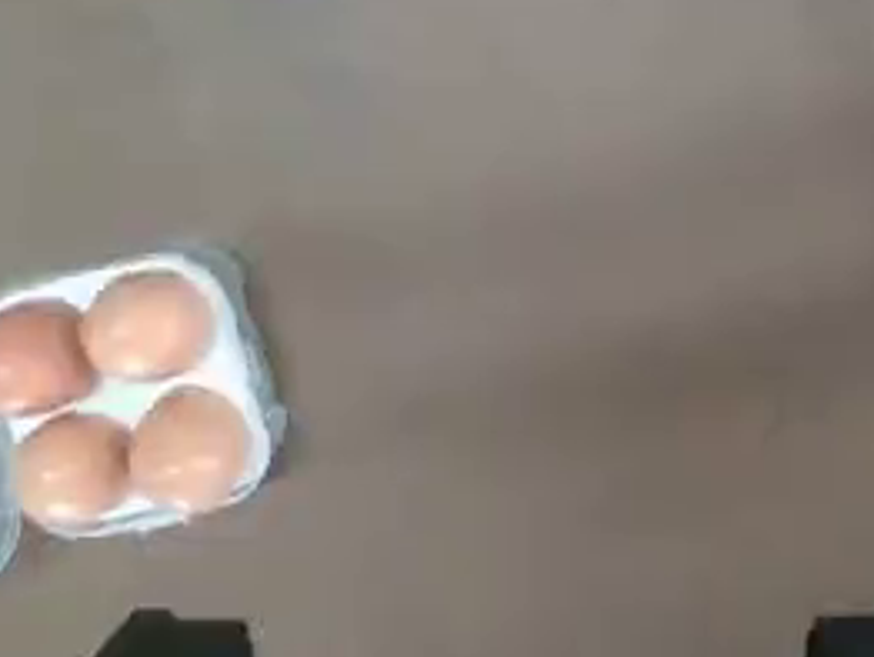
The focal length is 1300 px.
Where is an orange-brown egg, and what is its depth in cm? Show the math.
Pixel: (191, 441)
Edge pixels: (171, 508), (210, 391)
Size in pixels = sqrt((210 - 171)^2 + (508 - 391)^2) = 123 px
Physical size ≈ 4.5 cm
Distance = focal length * physical size / size in pixels = 1300 * 4.5 / 123 = 47.6 cm
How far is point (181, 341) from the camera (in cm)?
47.8
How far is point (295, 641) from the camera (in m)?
0.54
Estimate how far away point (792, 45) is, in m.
0.49
